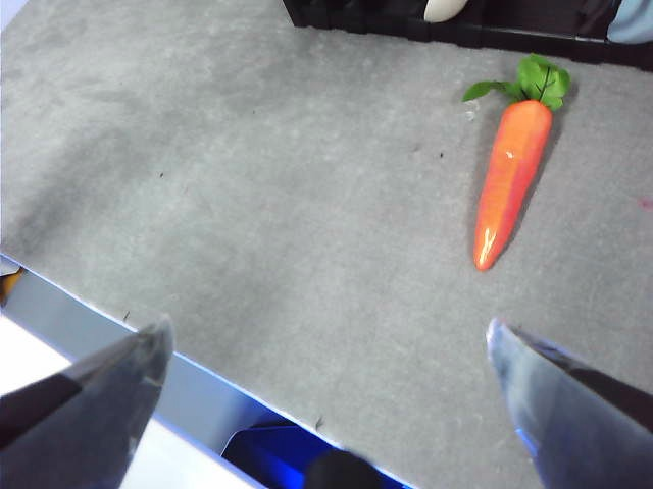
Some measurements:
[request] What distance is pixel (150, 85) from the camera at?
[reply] Roughly 22.7 inches.
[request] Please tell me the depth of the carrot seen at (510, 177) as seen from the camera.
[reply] Roughly 13.9 inches.
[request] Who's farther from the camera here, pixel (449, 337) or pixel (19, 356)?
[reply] Pixel (19, 356).
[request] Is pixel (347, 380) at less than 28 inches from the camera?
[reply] Yes.
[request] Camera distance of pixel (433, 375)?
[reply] Roughly 13.3 inches.
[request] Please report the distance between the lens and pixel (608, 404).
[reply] Roughly 3.4 inches.
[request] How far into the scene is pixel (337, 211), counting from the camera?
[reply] Roughly 16.4 inches.
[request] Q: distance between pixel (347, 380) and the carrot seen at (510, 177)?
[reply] Roughly 7.9 inches.
